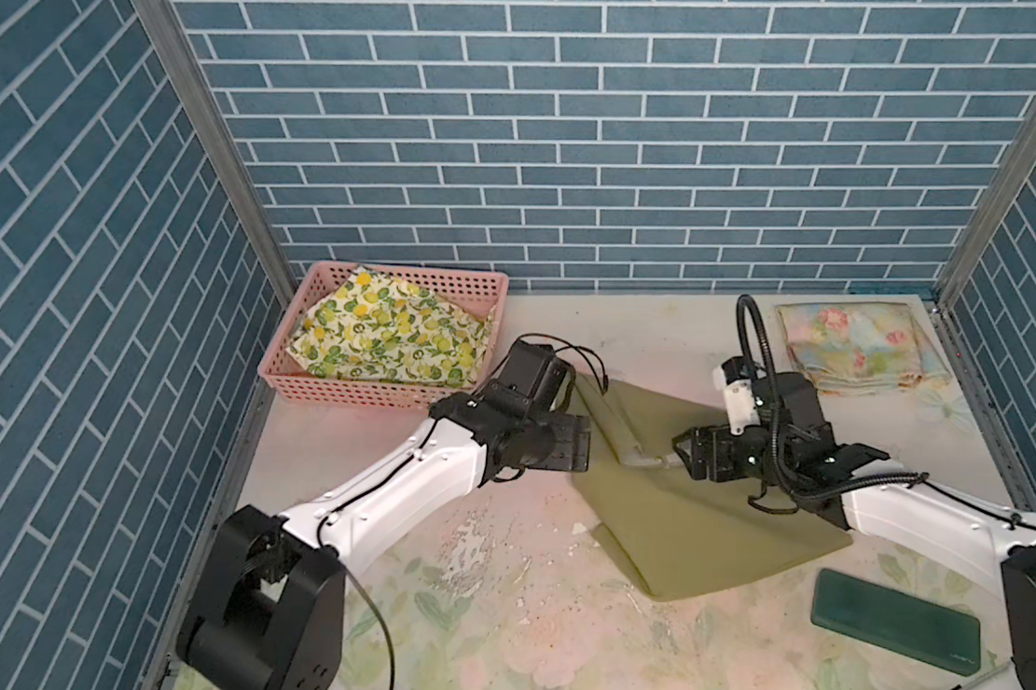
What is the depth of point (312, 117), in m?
1.006
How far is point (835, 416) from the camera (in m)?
1.083
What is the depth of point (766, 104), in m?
0.993
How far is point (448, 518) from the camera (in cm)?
96.0
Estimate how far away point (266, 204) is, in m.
1.123
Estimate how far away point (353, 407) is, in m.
1.059
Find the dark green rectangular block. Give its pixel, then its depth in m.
(871, 613), 0.874 m
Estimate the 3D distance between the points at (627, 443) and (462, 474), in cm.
41.3
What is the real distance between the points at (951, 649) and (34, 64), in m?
1.204
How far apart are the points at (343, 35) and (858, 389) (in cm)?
91.6
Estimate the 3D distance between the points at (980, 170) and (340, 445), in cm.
108.4
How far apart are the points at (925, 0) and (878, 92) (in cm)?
13.0
